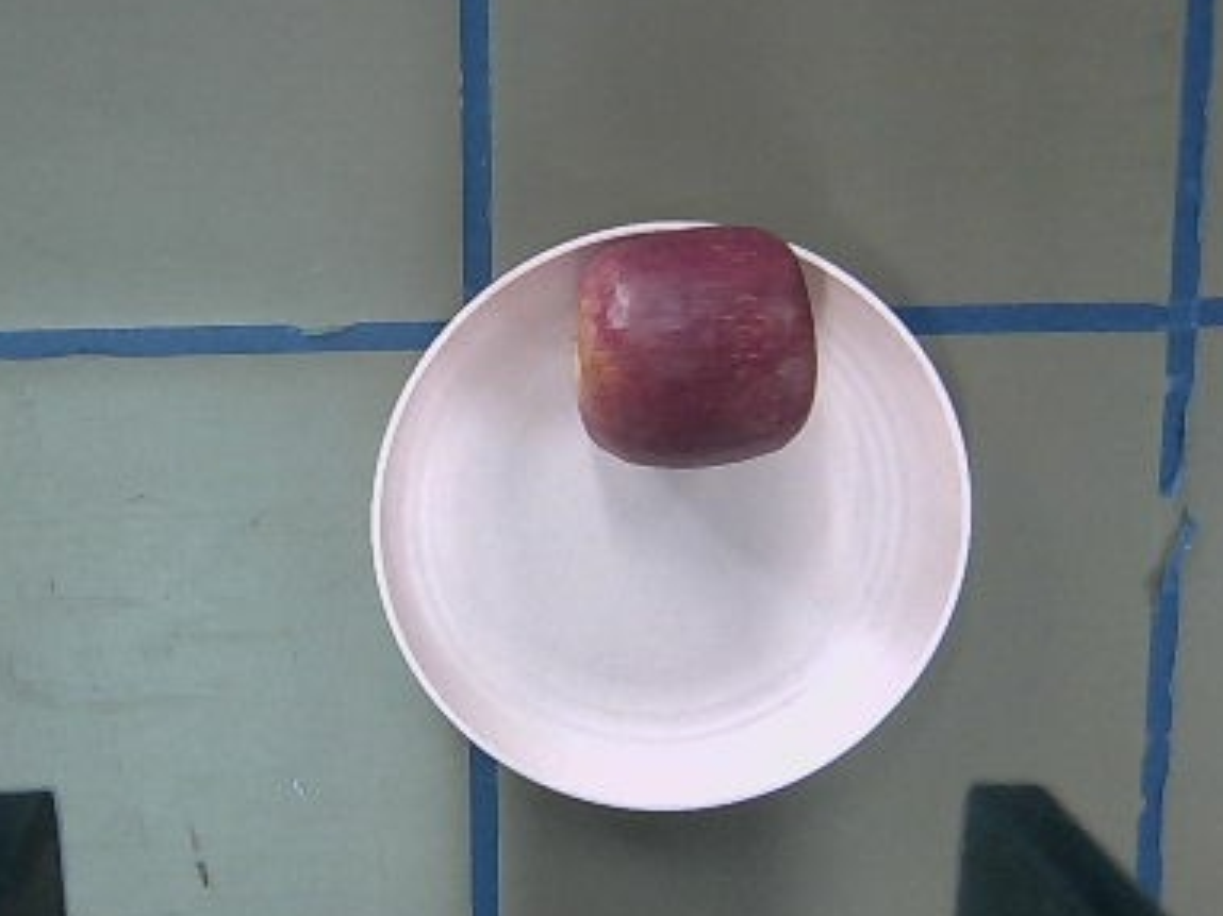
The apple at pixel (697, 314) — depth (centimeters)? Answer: 43.5 centimeters.
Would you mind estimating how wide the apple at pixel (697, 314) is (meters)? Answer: 0.069 meters.
